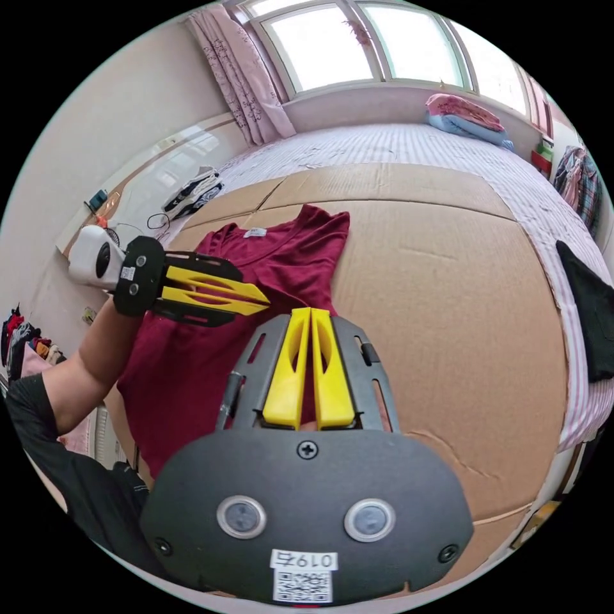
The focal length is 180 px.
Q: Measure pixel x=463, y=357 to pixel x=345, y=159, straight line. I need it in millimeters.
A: About 1402 mm, straight-line.
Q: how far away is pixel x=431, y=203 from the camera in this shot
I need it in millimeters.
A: Approximately 465 mm.
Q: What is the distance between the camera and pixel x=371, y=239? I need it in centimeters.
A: It's roughly 45.0 cm from the lens.
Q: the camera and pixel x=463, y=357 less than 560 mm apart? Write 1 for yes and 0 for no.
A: 1
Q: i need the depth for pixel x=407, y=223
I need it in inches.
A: Its depth is about 17.5 in.
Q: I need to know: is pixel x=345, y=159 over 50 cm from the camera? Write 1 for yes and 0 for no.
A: 1
